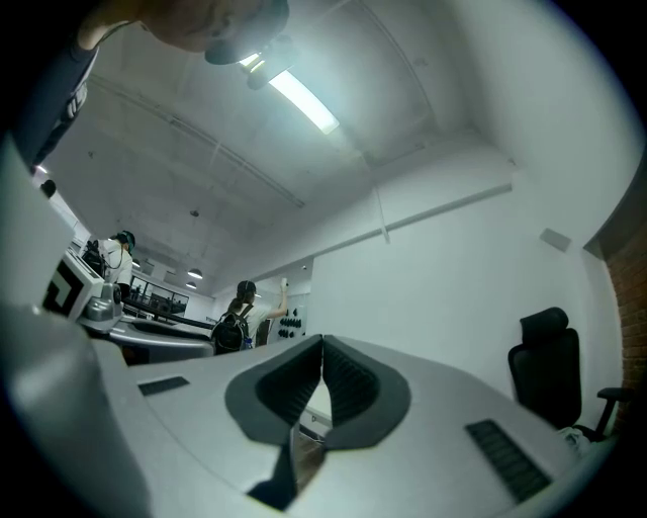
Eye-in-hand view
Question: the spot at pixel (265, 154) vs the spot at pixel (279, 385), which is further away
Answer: spot at pixel (265, 154)

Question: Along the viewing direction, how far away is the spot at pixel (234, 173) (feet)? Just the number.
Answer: 7.5

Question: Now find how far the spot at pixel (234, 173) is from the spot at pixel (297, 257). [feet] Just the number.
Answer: 6.5

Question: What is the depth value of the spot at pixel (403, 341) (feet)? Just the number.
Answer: 3.2

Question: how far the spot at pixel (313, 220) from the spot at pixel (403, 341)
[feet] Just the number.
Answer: 6.6

